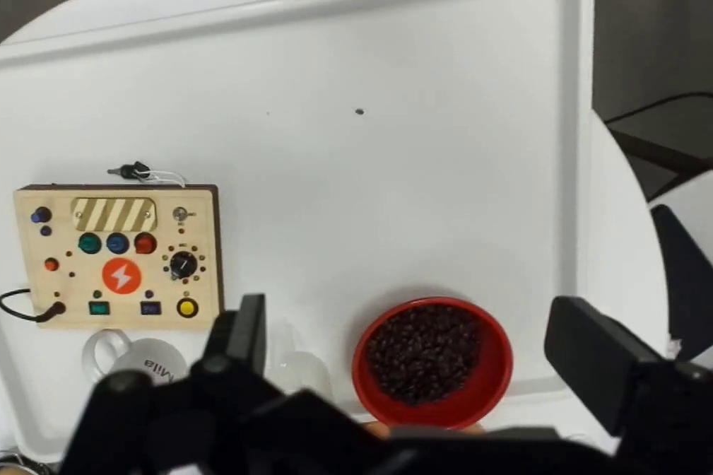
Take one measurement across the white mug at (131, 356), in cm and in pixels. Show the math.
Real span ~ 10.6 cm
Endpoints: (81, 354), (183, 359)
Span in the image = sqrt((183 - 81)**2 + (359 - 354)**2) = 102 px
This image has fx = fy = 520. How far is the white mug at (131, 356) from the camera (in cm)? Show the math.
Depth = focal length * real span / span in the image = 520 * 10.6 / 102 = 54.0 cm
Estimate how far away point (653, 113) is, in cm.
126.4
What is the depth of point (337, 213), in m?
0.53
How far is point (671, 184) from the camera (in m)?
0.88
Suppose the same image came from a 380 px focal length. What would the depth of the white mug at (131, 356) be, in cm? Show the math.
Depth = focal length * real span / span in the image = 380 * 10.6 / 102 = 39.5 cm
